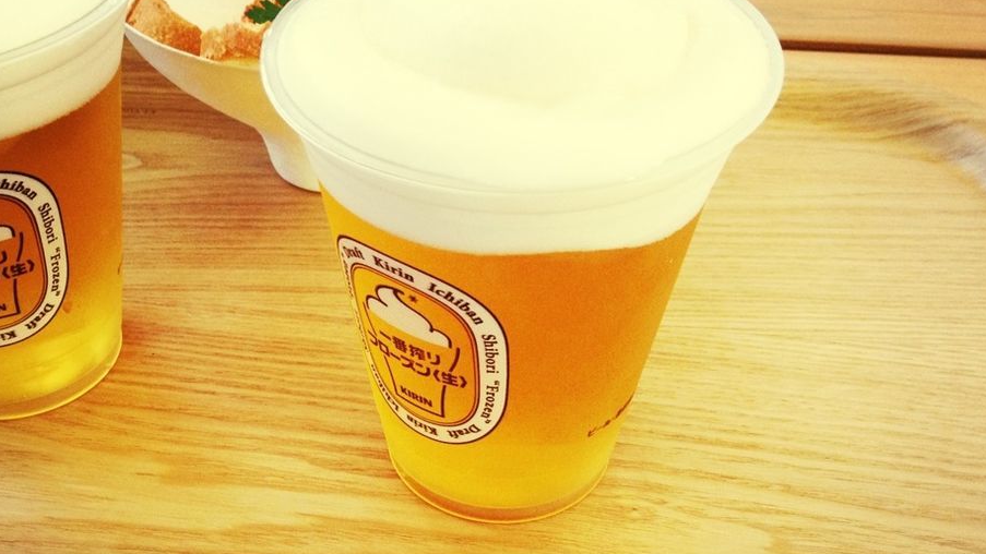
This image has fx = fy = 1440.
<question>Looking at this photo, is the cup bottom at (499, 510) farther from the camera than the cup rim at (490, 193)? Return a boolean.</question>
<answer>true</answer>
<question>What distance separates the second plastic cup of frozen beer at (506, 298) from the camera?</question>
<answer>27.7 cm</answer>
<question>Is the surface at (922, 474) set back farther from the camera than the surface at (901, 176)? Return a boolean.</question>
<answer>false</answer>
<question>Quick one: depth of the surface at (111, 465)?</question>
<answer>34.4 cm</answer>
